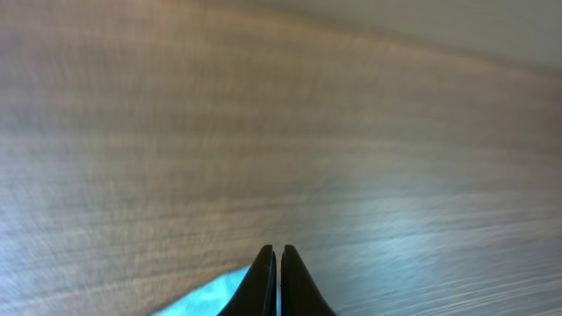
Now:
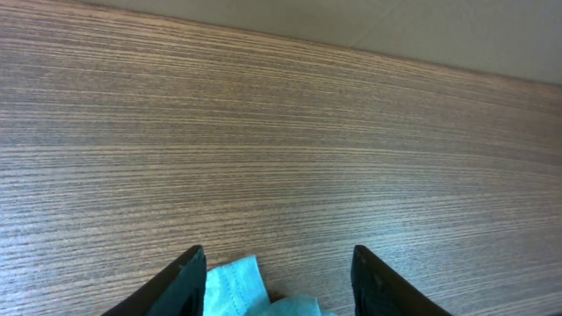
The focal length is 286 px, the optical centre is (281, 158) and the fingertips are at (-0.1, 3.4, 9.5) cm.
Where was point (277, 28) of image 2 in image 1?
[284, 9]
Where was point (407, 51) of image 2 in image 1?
[409, 33]
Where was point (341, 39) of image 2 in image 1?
[353, 20]
